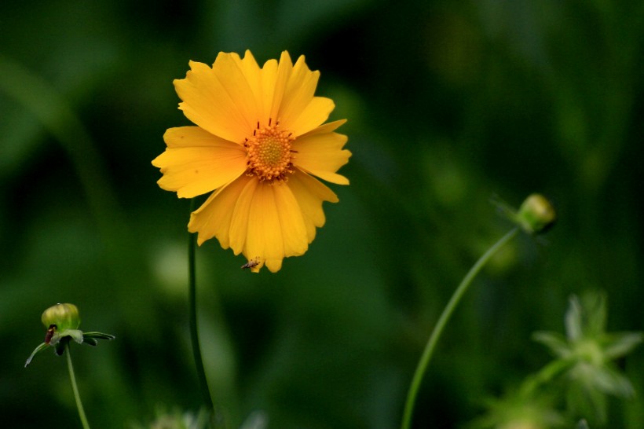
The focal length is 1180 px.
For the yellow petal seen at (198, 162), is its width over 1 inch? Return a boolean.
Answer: false
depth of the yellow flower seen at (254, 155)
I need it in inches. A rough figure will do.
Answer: Looking through the camera, the yellow flower seen at (254, 155) is about 11 inches away.
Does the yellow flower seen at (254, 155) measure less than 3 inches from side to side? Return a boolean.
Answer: true
